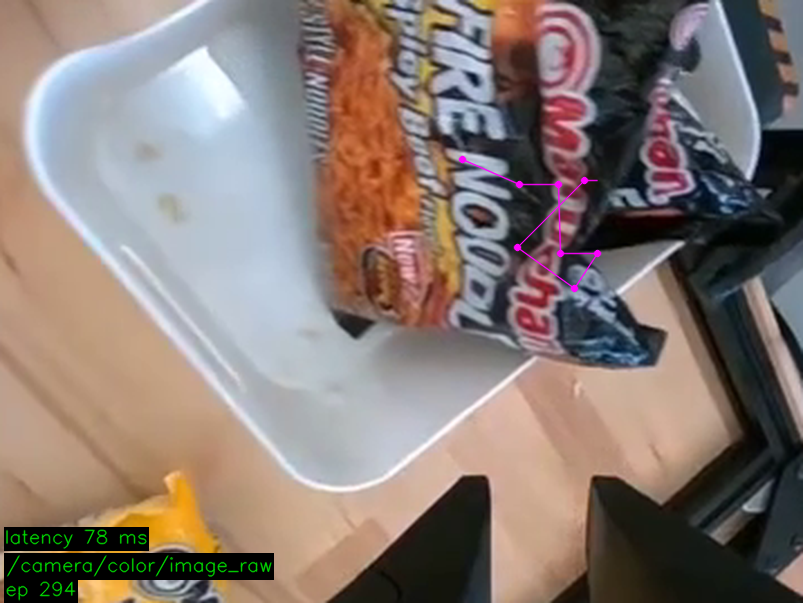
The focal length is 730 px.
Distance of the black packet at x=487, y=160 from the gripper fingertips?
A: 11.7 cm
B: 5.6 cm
A
